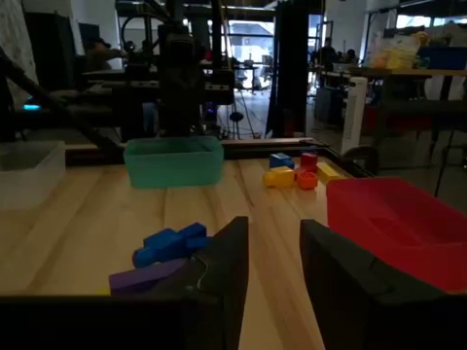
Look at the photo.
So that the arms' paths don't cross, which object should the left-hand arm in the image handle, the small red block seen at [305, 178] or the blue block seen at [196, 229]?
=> the blue block
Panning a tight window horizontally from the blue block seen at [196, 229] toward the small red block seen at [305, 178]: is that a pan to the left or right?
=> right
